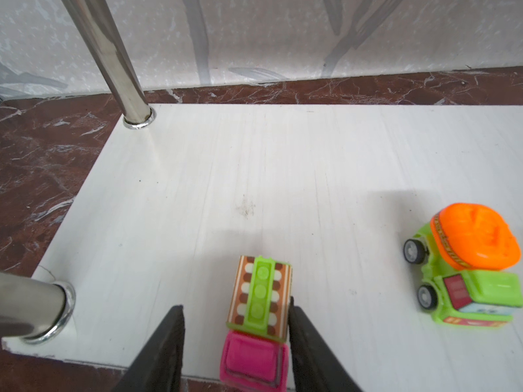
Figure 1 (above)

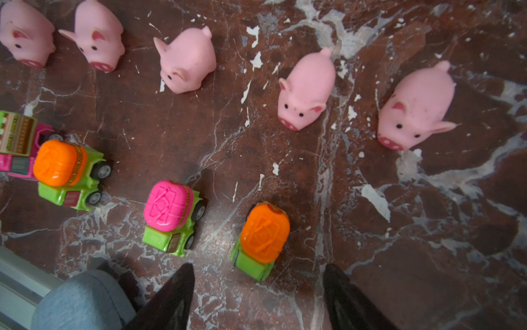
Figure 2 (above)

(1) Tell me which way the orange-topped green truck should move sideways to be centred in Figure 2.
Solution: right
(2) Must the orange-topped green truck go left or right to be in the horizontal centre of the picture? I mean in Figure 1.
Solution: left
